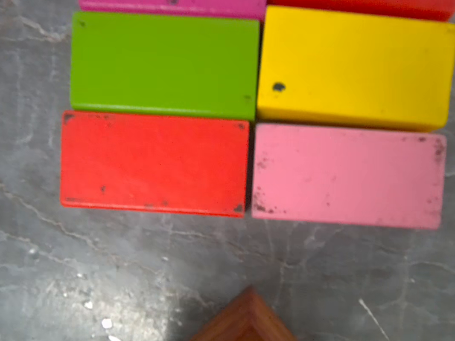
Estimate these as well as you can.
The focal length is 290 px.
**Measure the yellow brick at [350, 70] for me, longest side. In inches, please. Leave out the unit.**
2.3

